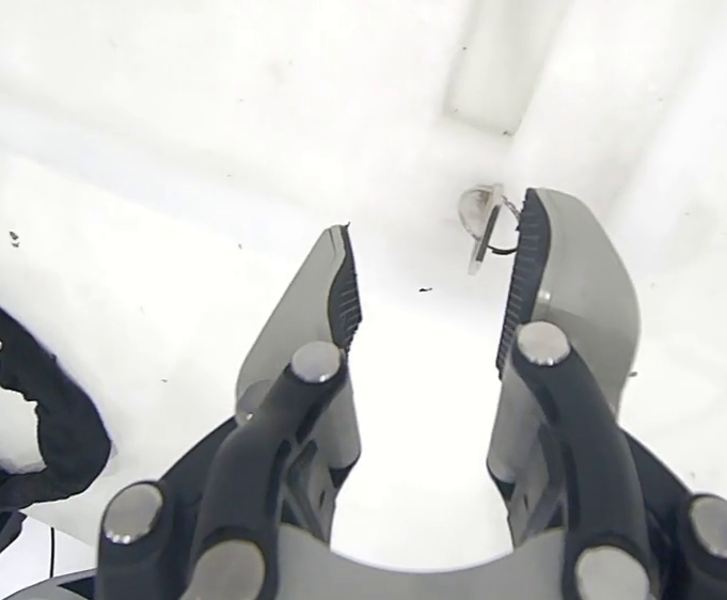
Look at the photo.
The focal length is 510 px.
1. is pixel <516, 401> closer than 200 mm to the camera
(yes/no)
Yes.
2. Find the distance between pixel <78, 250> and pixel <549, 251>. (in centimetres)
24.6 cm.
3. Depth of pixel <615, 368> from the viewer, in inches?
3.6 in.
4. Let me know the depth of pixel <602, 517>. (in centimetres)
6.4 cm.
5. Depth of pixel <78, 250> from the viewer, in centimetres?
26.8 cm.
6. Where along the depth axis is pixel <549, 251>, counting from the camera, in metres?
0.097 m.
